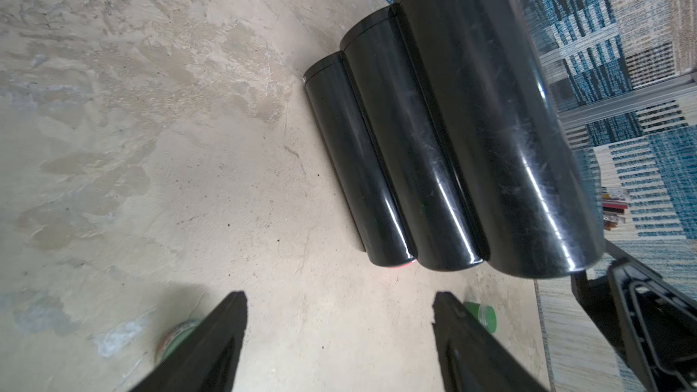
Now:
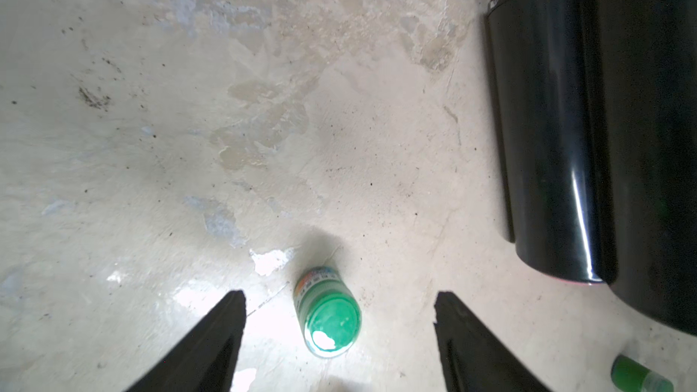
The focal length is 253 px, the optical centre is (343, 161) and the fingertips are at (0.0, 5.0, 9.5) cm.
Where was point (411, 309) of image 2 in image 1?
[292, 329]
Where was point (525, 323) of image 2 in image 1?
[392, 304]
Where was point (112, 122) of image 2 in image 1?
out of view
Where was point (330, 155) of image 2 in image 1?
[179, 208]
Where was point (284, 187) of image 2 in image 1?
[128, 251]
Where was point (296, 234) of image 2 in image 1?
[150, 296]
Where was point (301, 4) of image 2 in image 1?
[127, 79]
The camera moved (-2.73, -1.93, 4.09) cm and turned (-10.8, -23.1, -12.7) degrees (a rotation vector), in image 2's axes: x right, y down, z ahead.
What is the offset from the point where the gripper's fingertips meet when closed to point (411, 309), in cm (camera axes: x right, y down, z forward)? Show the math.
Match in image 1: (292, 329)
Lens distortion: small
With the camera's turn undone = (292, 329) rotated by (10.8, 23.1, 12.7) degrees = (368, 262)
Parallax in y = 262 − 309 = -47 px
Pixels from centre = 262 − 161 = 101 px
Depth = (focal length × move down − pixels from centre × move ahead) ÷ parallax = (253 × (-1.93) − 101 × 4.09) ÷ (-47) = (-488.29 − 413.09) ÷ (-47) = -901.38 ÷ (-47) = 19.2 cm
Right of the camera ≈ 5.2 cm
Down from the camera ≈ 10.6 cm
Offset = (right, down, depth) − fingertips = (5.2, 10.6, 19.2) − (0.0, 5.0, 9.5) = (5.2, 5.6, 9.7) cm
Between the fingers? no
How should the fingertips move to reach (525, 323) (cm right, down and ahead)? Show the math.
Match in image 1: (392, 304)
Lens distortion: small
With the camera's turn undone = (392, 304) rotated by (10.8, 23.1, 12.7) degrees = (470, 281)
Parallax in x = 470 − 525 = -55 px
Pixels from centre = 470 − 343 = 127 px
Depth = (focal length × move right − pixels from centre × move ahead) ÷ parallax = (253 × (-2.73) − 127 × 4.09) ÷ (-55) = (-690.69 − 519.43) ÷ (-55) = -1210.12 ÷ (-55) = 22.0 cm
Right of the camera ≈ 15.9 cm
Down from the camera ≈ 13.3 cm
Offset = (right, down, depth) − fingertips = (15.9, 13.3, 22.0) − (0.0, 5.0, 9.5) = (15.9, 8.3, 12.5) cm
Between the fingers? no
